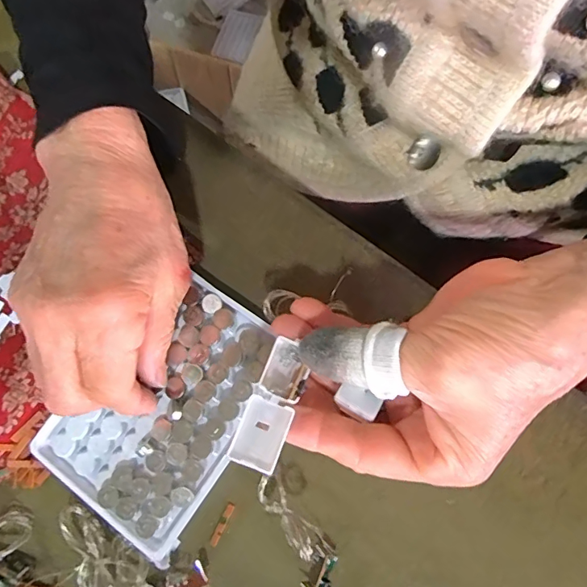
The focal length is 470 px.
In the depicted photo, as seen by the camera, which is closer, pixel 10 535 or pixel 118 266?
pixel 118 266

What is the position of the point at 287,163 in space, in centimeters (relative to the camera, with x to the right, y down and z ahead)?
(-0.5, -10.0, 36.4)

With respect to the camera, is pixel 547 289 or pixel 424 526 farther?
pixel 424 526

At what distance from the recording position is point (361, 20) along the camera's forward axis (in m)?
0.22

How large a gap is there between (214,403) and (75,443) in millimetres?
79

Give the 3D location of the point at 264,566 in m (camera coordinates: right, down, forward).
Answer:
(-0.015, 0.138, 0.240)

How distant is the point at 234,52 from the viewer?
1.17 metres

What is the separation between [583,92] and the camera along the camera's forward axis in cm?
20.1

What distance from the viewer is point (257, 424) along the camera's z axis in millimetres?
194

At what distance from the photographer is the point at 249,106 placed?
0.39 metres

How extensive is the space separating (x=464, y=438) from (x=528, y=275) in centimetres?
6.9

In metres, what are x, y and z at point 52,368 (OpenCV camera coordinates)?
(-0.102, 0.032, 0.200)

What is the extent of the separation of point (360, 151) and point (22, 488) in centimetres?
28.1

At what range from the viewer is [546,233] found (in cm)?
29.5

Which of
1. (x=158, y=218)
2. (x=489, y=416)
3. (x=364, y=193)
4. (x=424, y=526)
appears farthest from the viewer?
(x=364, y=193)

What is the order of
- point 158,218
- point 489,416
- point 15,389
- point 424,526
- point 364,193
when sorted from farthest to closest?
point 364,193 > point 15,389 > point 424,526 > point 158,218 > point 489,416

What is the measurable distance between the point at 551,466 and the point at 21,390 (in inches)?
11.07

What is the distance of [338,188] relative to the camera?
348 mm

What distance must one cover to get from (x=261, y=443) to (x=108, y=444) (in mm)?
109

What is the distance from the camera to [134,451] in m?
0.25

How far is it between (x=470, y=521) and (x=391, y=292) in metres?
0.12

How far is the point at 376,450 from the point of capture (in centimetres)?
18.8
